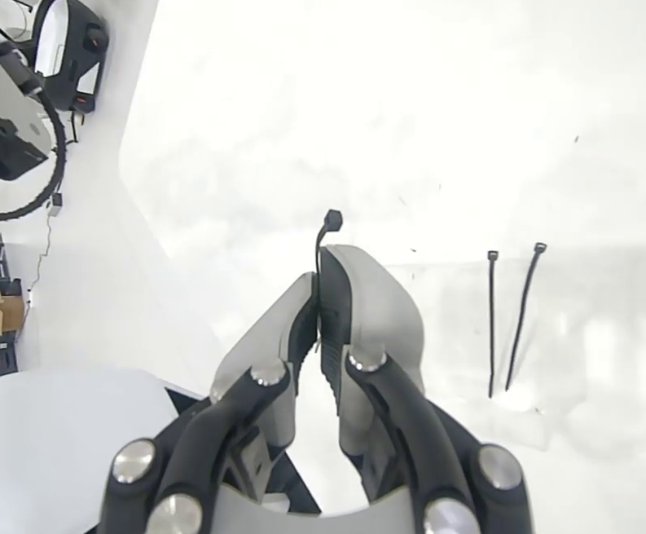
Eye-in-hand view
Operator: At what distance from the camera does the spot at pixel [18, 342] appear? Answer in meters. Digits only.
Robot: 4.013
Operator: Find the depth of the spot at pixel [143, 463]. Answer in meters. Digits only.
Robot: 0.068
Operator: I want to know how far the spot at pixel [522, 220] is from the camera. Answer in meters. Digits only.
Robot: 0.213
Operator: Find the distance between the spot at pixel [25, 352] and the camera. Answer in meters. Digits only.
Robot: 3.807
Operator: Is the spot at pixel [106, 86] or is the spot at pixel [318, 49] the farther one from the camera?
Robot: spot at pixel [106, 86]
